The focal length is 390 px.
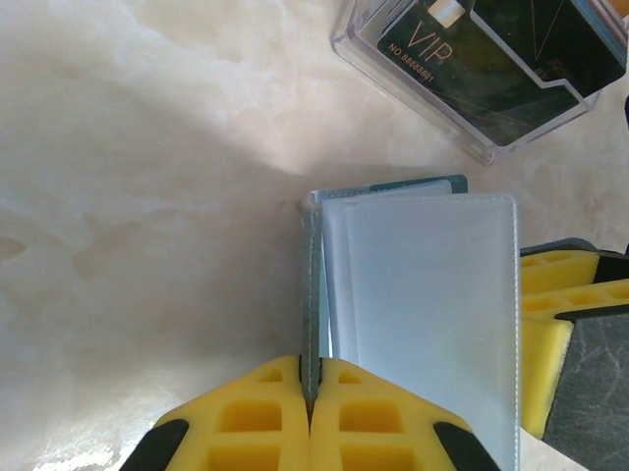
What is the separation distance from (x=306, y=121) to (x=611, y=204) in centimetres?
24.2

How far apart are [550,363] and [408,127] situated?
112 millimetres

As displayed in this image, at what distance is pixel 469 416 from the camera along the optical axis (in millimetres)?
123

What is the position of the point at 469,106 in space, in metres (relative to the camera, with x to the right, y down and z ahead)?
(0.072, -0.059, 0.171)

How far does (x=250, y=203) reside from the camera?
0.452ft

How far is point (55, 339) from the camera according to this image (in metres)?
0.109

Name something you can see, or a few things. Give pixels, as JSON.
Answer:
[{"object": "clear box", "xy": [437, 111]}]

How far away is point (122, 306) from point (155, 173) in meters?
0.043

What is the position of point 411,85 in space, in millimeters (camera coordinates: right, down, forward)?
(45, -66, 167)

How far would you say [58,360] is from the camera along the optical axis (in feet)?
0.360

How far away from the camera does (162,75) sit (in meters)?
0.123

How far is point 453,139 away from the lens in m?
0.188

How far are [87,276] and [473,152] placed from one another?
177 mm

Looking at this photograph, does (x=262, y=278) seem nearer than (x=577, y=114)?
Yes

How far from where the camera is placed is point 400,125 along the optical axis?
0.171 metres

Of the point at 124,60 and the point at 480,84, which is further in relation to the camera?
the point at 480,84

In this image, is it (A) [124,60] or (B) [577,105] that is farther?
(B) [577,105]

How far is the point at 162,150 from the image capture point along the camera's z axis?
0.405 feet
